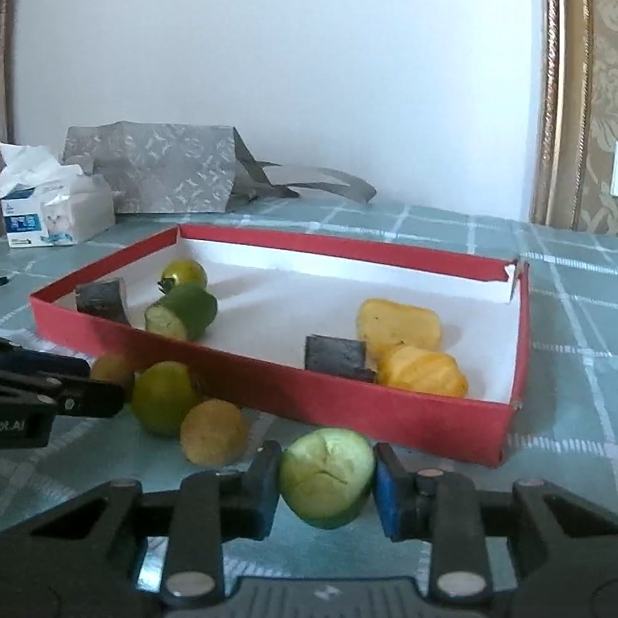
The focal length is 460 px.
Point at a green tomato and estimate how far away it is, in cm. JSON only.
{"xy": [183, 270], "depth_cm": 32.8}
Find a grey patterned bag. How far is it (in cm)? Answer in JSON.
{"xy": [154, 166], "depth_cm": 57.7}
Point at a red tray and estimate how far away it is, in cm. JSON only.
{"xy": [402, 417], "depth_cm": 20.2}
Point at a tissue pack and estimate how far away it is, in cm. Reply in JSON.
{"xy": [54, 213], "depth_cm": 48.4}
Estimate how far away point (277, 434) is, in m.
0.221
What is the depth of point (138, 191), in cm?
58.4
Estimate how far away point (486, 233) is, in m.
0.543
